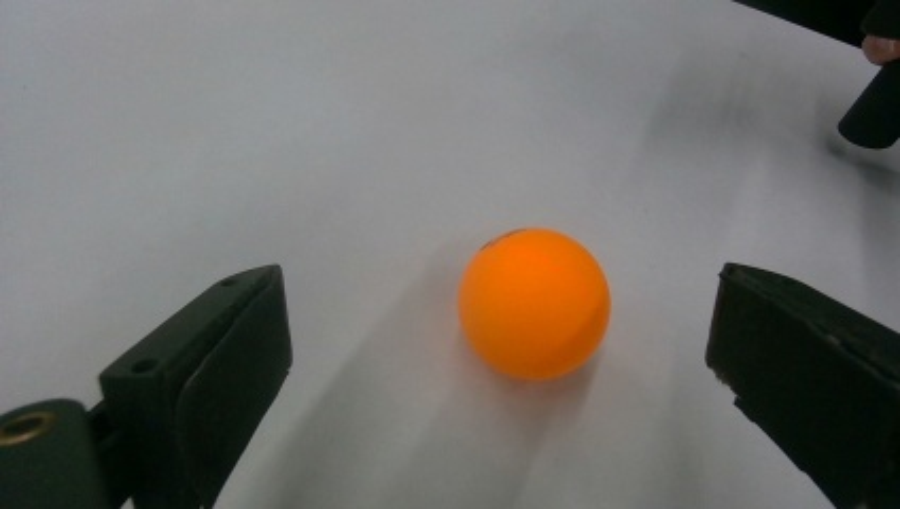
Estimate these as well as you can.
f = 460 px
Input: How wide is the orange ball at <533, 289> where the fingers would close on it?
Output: Roughly 1.5 inches.
